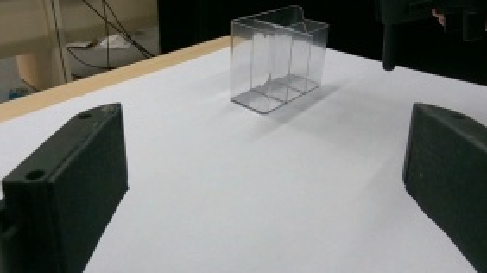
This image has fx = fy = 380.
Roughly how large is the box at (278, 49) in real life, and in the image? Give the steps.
Real size ≈ 12.4 cm
Edge pixels: (278, 9), (278, 106)
Apparent size = 106 − 9 = 97 px
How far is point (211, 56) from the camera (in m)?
0.626
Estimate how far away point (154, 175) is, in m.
0.336
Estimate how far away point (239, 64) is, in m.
0.442
